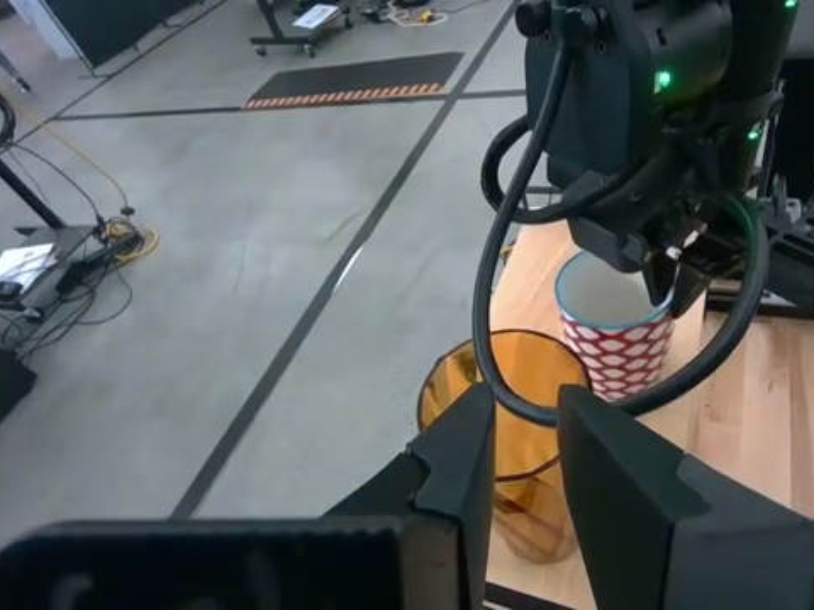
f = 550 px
The off-center distance of the cup @ (616,327) from the gripper centerline is 8.2 cm to the right.
Measured against the claw, the amber tumbler lies right.
Along the tool axis, the amber tumbler sits beyond the tool tip by 18.2 cm.
Along where the gripper points, the separation between its tips and the cup @ (616,327) is 24.4 cm.
